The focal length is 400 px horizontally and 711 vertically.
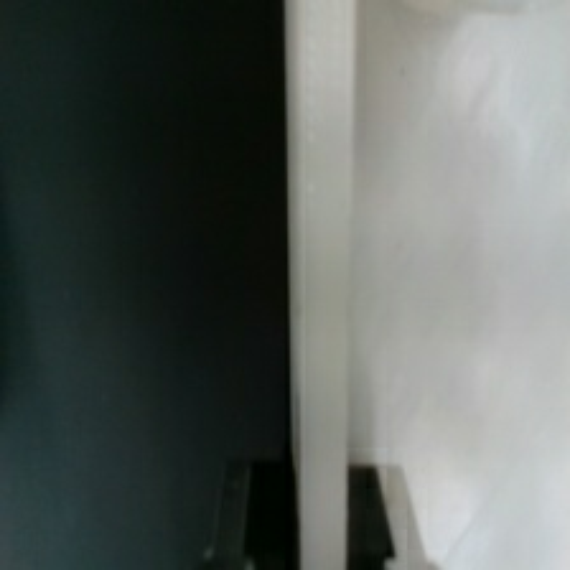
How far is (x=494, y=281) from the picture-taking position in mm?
119

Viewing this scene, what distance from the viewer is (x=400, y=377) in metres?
0.120

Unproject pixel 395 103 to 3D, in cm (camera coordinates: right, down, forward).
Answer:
(3.0, -2.8, 11.4)

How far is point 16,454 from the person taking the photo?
11.2cm

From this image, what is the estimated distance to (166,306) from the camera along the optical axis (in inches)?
4.44

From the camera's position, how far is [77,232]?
0.362 feet

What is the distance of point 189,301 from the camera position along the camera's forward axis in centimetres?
11.3

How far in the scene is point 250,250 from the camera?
0.372 feet

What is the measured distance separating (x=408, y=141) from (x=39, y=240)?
10.3 centimetres

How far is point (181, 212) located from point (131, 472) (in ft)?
0.144

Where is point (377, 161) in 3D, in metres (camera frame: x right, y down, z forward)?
(0.026, -0.019, 0.116)

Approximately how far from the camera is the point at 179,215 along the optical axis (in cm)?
11.2

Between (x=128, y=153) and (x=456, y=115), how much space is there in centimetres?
9.2

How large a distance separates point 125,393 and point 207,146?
4.5 cm

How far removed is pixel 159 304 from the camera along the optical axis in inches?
4.44

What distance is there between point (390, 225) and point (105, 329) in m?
0.082

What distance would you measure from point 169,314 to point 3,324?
0.045 metres

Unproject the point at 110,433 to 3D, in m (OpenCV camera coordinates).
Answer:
(-0.050, 0.024, 0.114)
